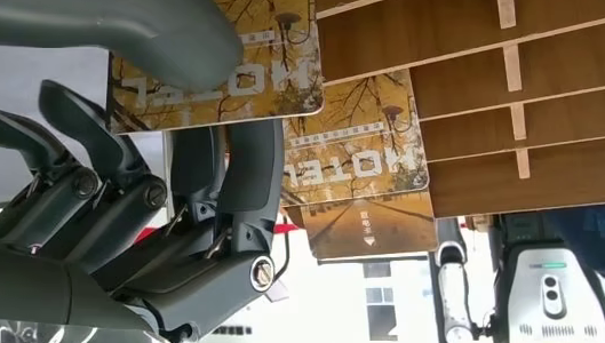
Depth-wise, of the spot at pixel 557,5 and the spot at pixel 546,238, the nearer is the spot at pixel 557,5.
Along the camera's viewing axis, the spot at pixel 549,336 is 1.8 m out.
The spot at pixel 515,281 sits 1.8 m from the camera.
